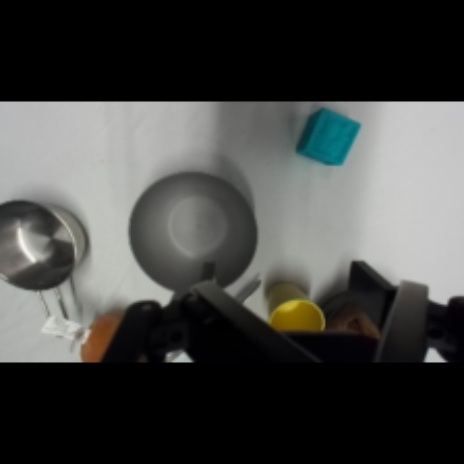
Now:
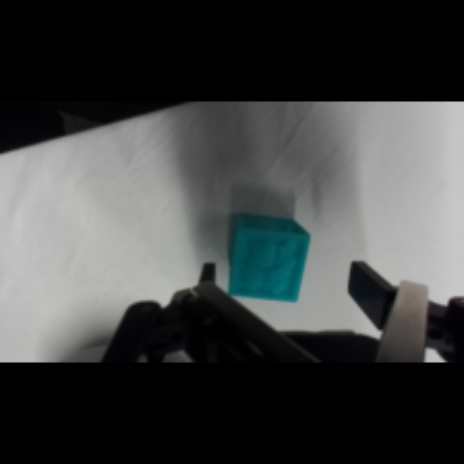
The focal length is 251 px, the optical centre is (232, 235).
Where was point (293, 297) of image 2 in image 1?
[340, 161]
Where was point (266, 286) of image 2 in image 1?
[327, 150]
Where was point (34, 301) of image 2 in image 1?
[160, 142]
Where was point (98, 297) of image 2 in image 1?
[205, 151]
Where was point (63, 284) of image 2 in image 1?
[185, 135]
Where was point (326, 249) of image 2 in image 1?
[356, 155]
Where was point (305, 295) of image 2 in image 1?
[335, 183]
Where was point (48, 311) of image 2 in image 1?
[167, 153]
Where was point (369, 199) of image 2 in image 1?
[389, 129]
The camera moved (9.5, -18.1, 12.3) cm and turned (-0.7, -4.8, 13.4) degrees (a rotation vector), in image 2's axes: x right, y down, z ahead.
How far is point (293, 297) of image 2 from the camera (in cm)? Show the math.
Match in image 1: (340, 161)
Lens distortion: small
Without the rotation = (340, 161) rotated by (0.7, 4.8, -13.4) degrees = (345, 128)
Shift in y = 128 − 297 = -169 px
Pixels from centre = 128 − 235 = -107 px
Depth = (focal length × move down − pixels from centre × move ahead) / shift = (251 × (-18.1) − (-107) × 12.3) / (-169) = (-4543.1 − (-1316.1)) / (-169) = -3227 / (-169) = 19.1 cm
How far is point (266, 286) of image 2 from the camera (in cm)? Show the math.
Match in image 1: (327, 150)
Lens distortion: small
Without the rotation = (327, 150) rotated by (0.7, 4.8, -13.4) degrees = (328, 121)
Shift in y = 121 − 286 = -165 px
Pixels from centre = 121 − 235 = -114 px
Depth = (focal length × move down − pixels from centre × move ahead) / shift = (251 × (-18.1) − (-114) × 12.3) / (-165) = (-4543.1 − (-1402.2)) / (-165) = -3140.9 / (-165) = 19.0 cm
